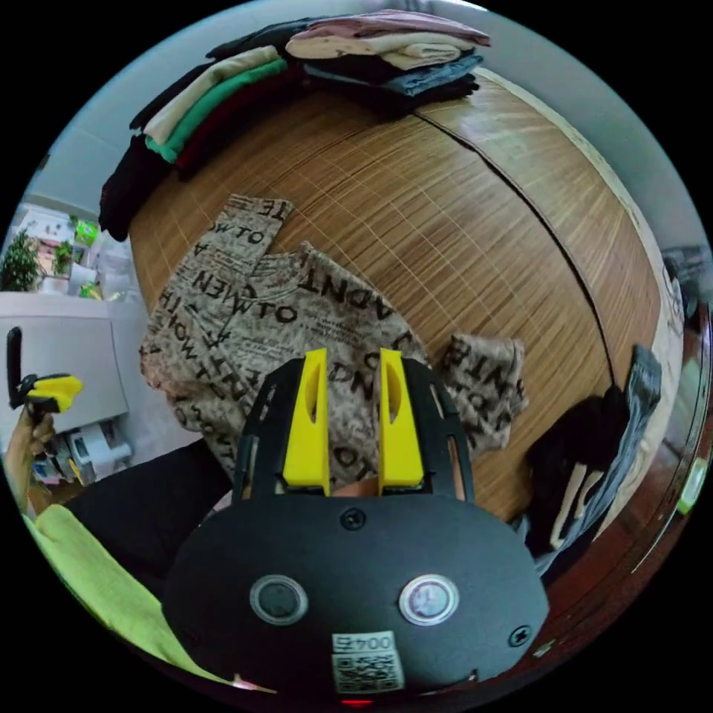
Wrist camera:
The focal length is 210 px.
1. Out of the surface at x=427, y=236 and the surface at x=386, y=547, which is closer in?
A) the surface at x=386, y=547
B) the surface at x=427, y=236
A) the surface at x=386, y=547
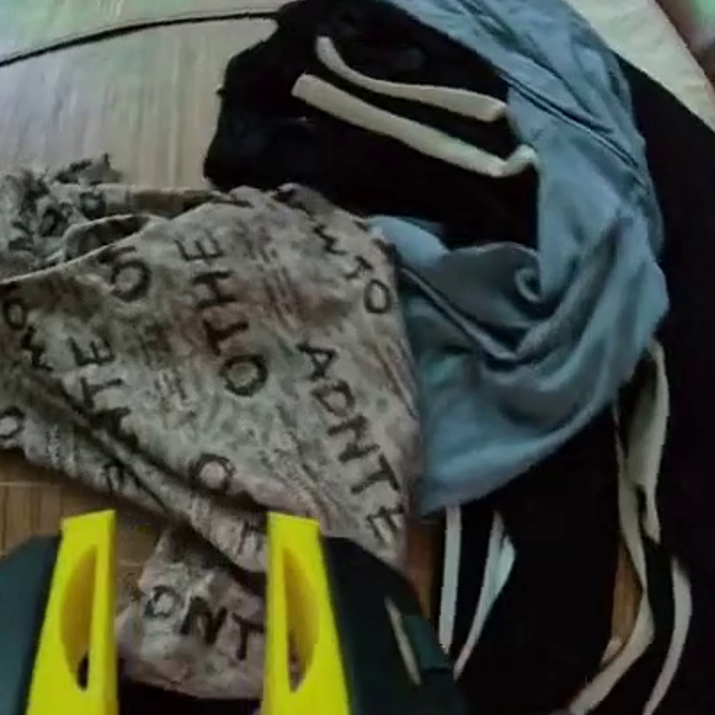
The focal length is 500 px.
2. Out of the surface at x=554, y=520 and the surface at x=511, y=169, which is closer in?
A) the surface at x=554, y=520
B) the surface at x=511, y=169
A) the surface at x=554, y=520
